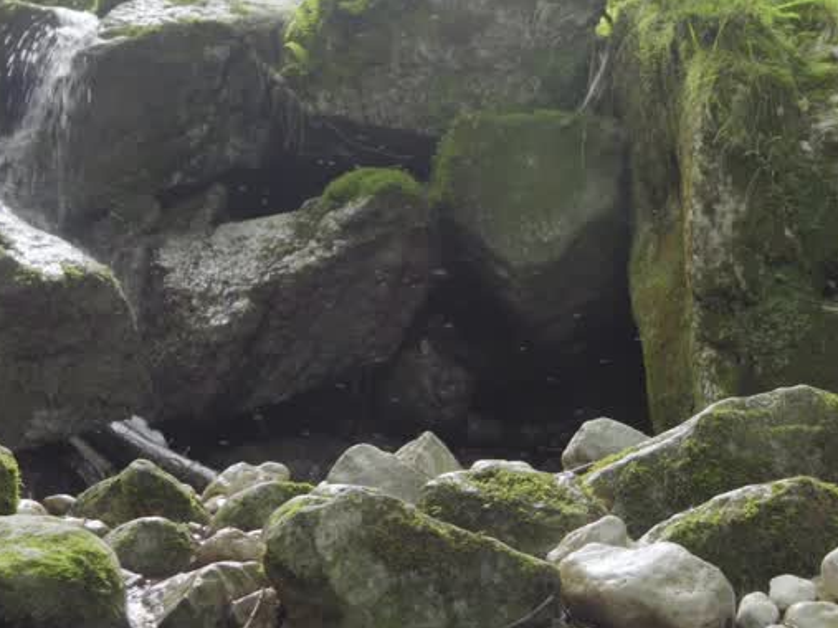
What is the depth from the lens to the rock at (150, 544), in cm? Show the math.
Edges: (104, 539), (195, 540)
True size parallel to the image plane ≈ 29.2 cm
Size in pixels = √((195 − 104)² + (540 − 539)²) = 91 px
Focal length ≈ 1350 px
Depth = focal length × true size ÷ size in pixels = 1350 × 29.2 ÷ 91 = 433.2 cm
